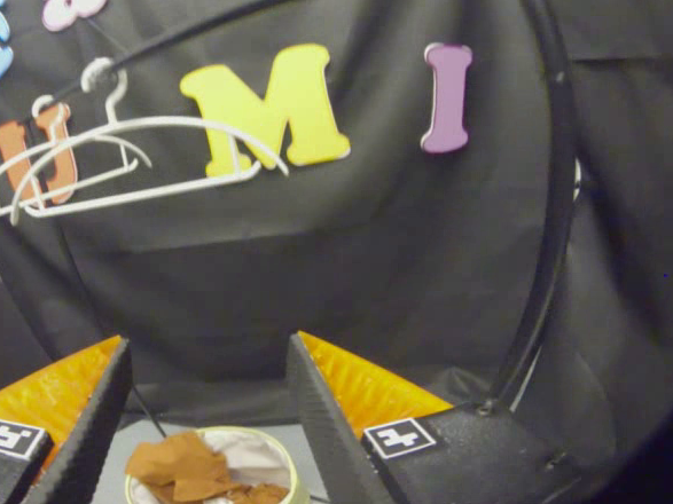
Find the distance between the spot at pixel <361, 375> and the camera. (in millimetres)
124 mm
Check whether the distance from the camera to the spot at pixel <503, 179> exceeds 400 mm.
Yep
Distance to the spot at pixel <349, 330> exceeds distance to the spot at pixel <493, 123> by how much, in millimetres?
198 mm
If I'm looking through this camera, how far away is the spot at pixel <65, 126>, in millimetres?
461 mm
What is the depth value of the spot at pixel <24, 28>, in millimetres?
360 mm
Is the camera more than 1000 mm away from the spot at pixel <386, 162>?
Nope
